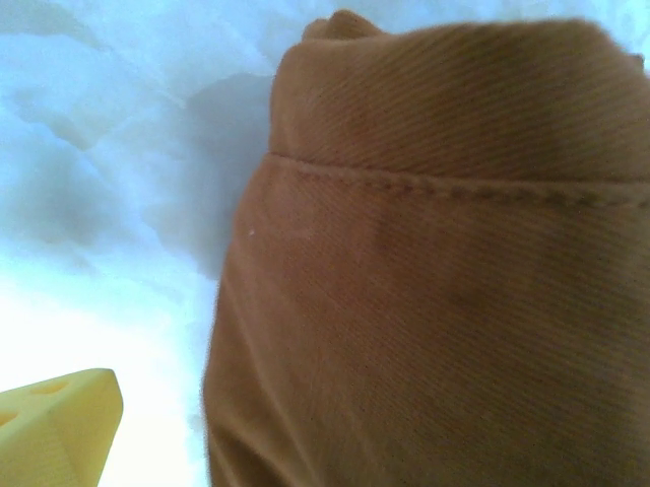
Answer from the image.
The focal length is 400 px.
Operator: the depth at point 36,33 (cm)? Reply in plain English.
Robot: The depth at point 36,33 is 10.5 cm.
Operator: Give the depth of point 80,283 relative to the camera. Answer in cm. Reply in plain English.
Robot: The depth at point 80,283 is 12.3 cm.
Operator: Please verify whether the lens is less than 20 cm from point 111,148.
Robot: Yes.
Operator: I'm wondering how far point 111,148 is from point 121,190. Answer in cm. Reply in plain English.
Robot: distance from point 121,190 to point 111,148 is roughly 1.3 cm
